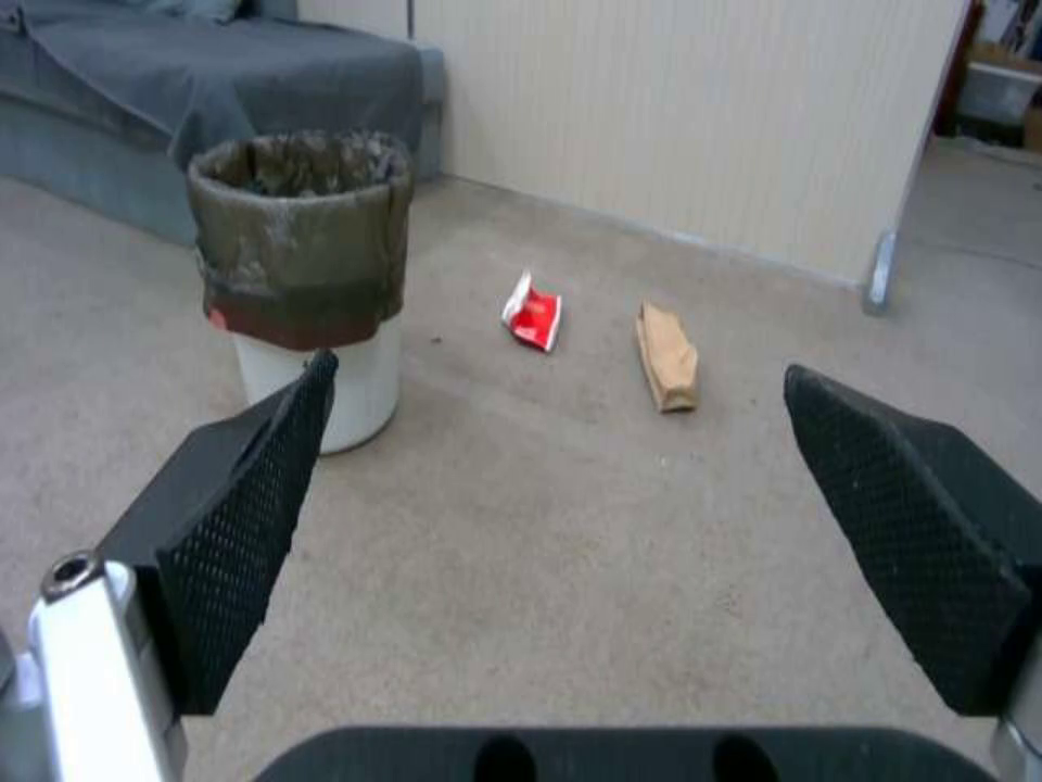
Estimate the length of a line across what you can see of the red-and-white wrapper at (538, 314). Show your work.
Actual size ≈ 10.1 cm
Opposite edges: (509, 297), (558, 326)
Size in the image = sqrt((558 - 509)^2 + (326 - 297)^2) = 57 px
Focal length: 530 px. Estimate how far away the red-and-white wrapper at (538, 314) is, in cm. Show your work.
Distance from the camera = focal length * actual size / size in the image = 530 * 10.1 / 57 = 93.9 cm
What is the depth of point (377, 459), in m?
0.70
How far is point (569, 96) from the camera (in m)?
1.47
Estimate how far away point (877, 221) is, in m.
1.25
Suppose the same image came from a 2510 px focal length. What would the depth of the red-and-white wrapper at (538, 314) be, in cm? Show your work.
Distance from the camera = focal length * actual size / size in the image = 2510 * 10.1 / 57 = 444.8 cm
